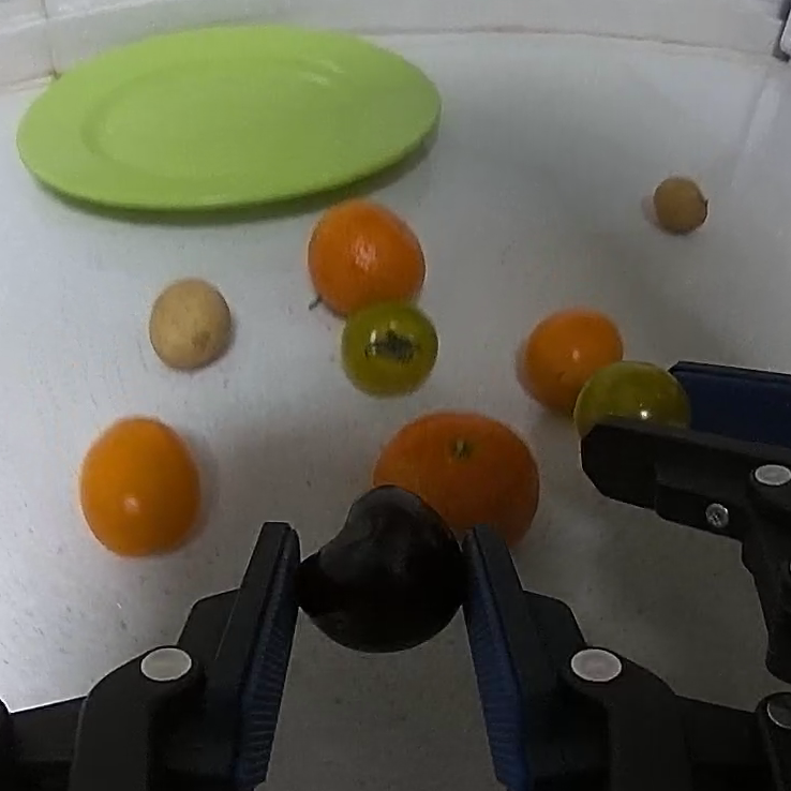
Operator: Should the green plate at x=228, y=114 go down or up in the frame in order to reach the green tomato at x=389, y=341?
A: up B: down
Robot: B
Operator: right or left: to end up in the horizontal centre of the frame, which way does the green plate at x=228, y=114 move?
A: left B: right
Robot: B
Operator: Can you tell me if the green plate at x=228, y=114 is right or left of the green tomato at x=389, y=341 in this shot?
A: left B: right
Robot: A
Operator: Is the green tomato at x=389, y=341 over 10mm wide?
A: No B: Yes
Robot: B
Operator: Along the camera's depth axis, is the green plate at x=228, y=114 farther or closer than the green tomato at x=389, y=341?
A: farther B: closer
Robot: A
